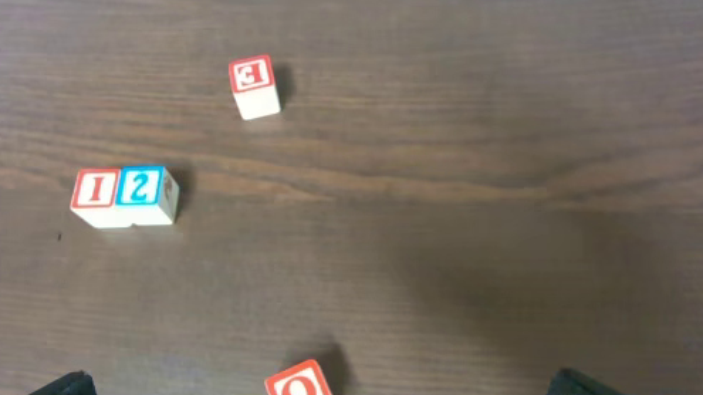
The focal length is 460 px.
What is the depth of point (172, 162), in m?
0.34
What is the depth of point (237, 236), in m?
0.31
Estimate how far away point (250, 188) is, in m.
0.33
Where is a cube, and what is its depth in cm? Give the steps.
Location: (254, 91)
Edges: (247, 59), (260, 117)
Size in pixels = √((260 - 247)² + (117 - 59)²) = 59 px
True size ≈ 4.2 cm
Distance from the camera = focal length · true size / size in pixels = 460 · 4.2 / 59 = 32.7 cm
